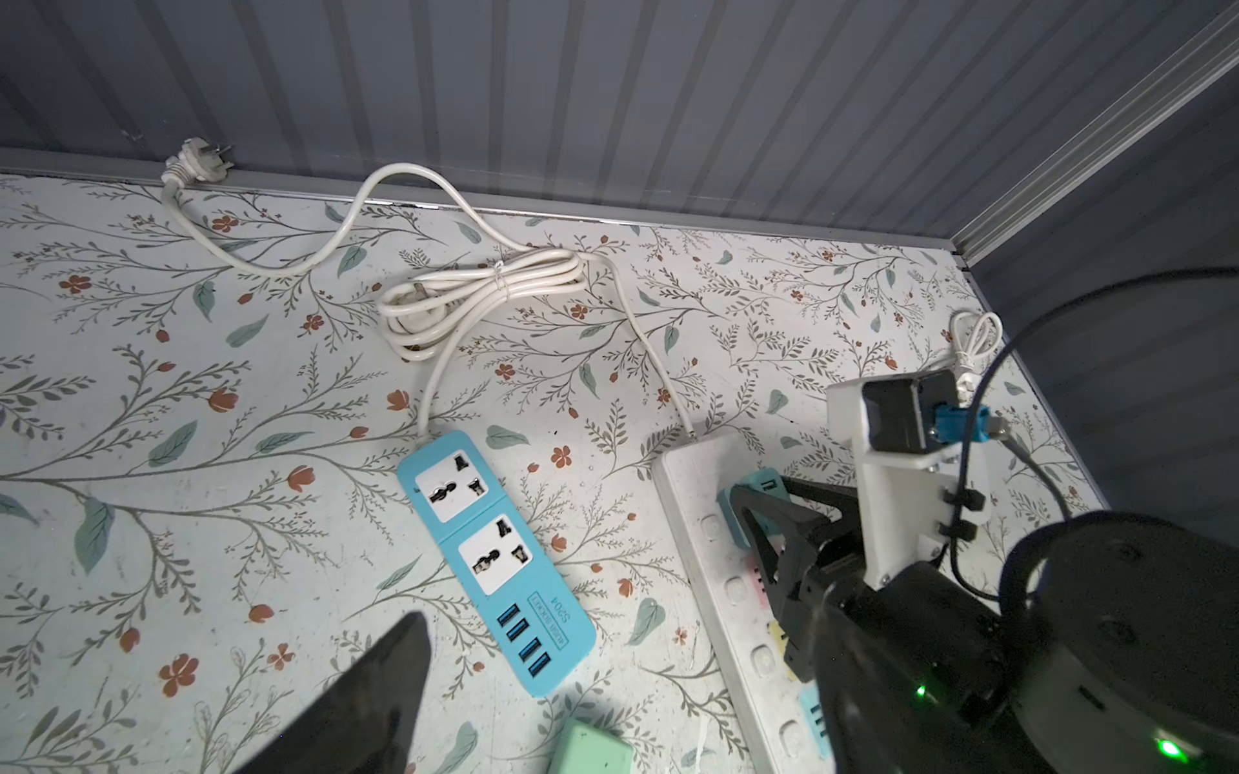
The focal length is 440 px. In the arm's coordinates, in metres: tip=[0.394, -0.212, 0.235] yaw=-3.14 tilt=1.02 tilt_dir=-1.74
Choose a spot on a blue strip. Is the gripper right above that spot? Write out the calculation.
Blue strip: pixel (495, 556)
Spot straight below the gripper: (529, 651)
Error right in the picture ≈ -0.026 m
Error up in the picture ≈ 0.048 m
Picture right, in the arm's axes = (cos(yaw), sin(yaw)) = (cos(-3.14), sin(-3.14)) = (-1.000, -0.002)
Picture up, in the arm's axes = (-sin(yaw), cos(yaw)) = (0.002, -1.000)
Move = error right × picture right + error up × picture up = -0.026 × (-1.000, -0.002) + 0.048 × (0.002, -1.000) = (0.026, -0.048) m
New position = tip + move = (0.394, -0.212) + (0.026, -0.048) = (0.420, -0.260) m
Distance to move = √(0.026² + (-0.048)²) = 0.055 m
Lined up (within 0.02 m)? 0.055 ≥ 0.02, so no
